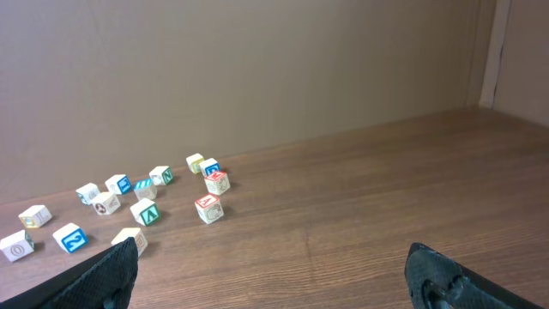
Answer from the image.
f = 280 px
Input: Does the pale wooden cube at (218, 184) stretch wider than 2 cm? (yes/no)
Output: yes
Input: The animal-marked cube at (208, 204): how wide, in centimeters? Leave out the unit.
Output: 3.7
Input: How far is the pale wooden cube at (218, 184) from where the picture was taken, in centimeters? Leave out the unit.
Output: 49.4
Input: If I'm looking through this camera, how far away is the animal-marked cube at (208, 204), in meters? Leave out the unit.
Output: 0.422
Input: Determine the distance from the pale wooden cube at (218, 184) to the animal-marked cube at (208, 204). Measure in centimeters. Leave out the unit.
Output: 7.6
